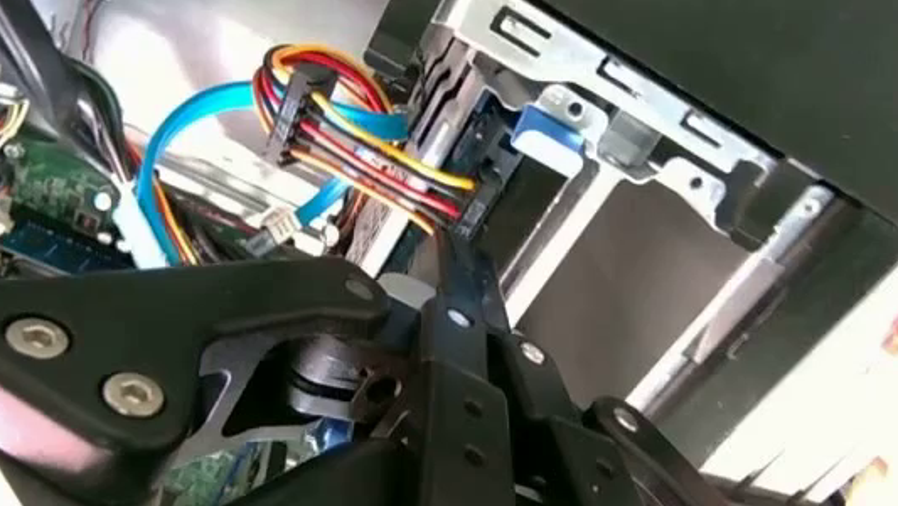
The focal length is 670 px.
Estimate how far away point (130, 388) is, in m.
0.072
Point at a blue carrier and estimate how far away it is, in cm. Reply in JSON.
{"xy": [543, 125], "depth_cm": 15.3}
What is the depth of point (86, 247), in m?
0.313
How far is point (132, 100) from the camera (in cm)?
30.3
